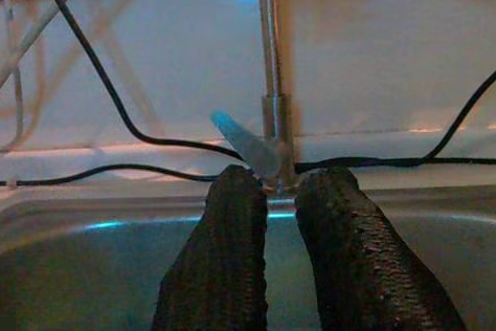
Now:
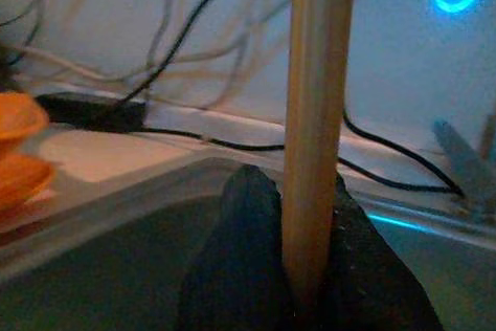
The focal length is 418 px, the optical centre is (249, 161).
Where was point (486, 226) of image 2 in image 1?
[289, 197]
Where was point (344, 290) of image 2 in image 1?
on the gripper
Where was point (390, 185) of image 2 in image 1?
[204, 181]
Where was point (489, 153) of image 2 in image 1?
[272, 130]
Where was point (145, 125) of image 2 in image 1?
out of view
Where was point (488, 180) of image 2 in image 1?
[273, 157]
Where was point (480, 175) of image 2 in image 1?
[266, 154]
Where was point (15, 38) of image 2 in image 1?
out of view
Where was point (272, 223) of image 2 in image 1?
on the gripper
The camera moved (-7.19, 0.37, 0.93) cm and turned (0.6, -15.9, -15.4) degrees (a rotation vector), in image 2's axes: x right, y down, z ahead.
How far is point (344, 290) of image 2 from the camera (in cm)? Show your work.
In image 1: it moves with the camera, so can't triangulate
Depth: about 5.9 cm
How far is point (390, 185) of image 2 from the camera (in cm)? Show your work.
In image 1: (204, 181)
Lens distortion: small
Without the rotation = (204, 181) rotated by (-0.6, 15.9, 15.4) degrees = (315, 188)
Parallax in x = 315 - 390 = -75 px
Pixels from centre = 315 - 249 = 66 px
Depth = (focal length * move right - pixels from centre * move ahead) / parallax = (418 * (-7.19) - 66 * 0.93) / (-75) = (-3005.42 - 61.38) / (-75) = -3066.8 / (-75) = 40.9 cm
